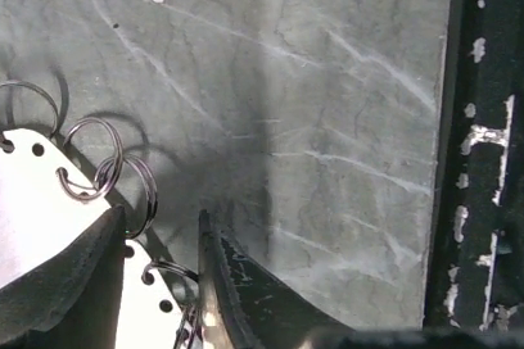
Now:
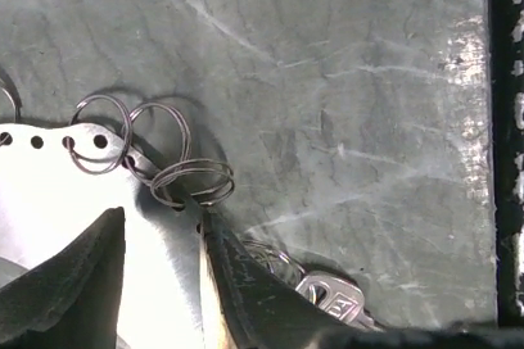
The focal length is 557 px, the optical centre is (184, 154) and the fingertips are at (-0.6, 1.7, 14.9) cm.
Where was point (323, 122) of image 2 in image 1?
[262, 199]
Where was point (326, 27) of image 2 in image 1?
[279, 107]
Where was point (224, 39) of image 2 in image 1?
[178, 100]
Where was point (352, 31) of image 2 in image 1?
[303, 115]
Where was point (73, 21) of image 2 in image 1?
[38, 57]
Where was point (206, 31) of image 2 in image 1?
[162, 89]
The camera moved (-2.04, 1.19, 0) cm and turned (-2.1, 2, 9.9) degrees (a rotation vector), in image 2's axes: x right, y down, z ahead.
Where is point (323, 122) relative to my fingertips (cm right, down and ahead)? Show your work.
Same point in image 1: (262, 199)
Lens distortion: small
With the camera's turn undone = (262, 199) rotated by (2.1, -2, -9.9) degrees = (247, 166)
Parallax in x = 247 - 323 = -76 px
Pixels from centre = 247 - 184 = 63 px
Depth = (focal length * move right - pixels from centre * move ahead) / parallax = (557 * (-2.04) - 63 * 0) / (-76) = (-1136.28 - 0) / (-76) = -1136.28 / (-76) = 15.0 cm
Right of the camera = (x - centre x) * depth / focal length = (323 - 184) * 15.0 / 557 = 3.7 cm
Down from the camera = (y - centre y) * depth / focal length = (122 - 154) * 15.0 / 557 = -0.9 cm
From the fingertips = (right, down, depth) - fingertips = (3.7, -0.9, 15.0) - (-0.6, 1.7, 14.9) = (4.3, -2.6, 0.1) cm
Would the fingertips close on that exact spot? no
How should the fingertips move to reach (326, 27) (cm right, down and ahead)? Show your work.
Same point in image 1: (279, 107)
Lens distortion: small
With the camera's turn undone = (279, 107) rotated by (2.1, -2, -9.9) degrees = (248, 73)
Parallax in x = 248 - 326 = -78 px
Pixels from centre = 248 - 184 = 64 px
Depth = (focal length * move right - pixels from centre * move ahead) / parallax = (557 * (-2.04) - 64 * 0) / (-78) = (-1136.28 - 0) / (-78) = -1136.28 / (-78) = 14.6 cm
Right of the camera = (x - centre x) * depth / focal length = (326 - 184) * 14.6 / 557 = 3.7 cm
Down from the camera = (y - centre y) * depth / focal length = (27 - 154) * 14.6 / 557 = -3.3 cm
From the fingertips = (right, down, depth) - fingertips = (3.7, -3.3, 14.6) - (-0.6, 1.7, 14.9) = (4.3, -5.0, -0.3) cm
Would the fingertips close on that exact spot? no
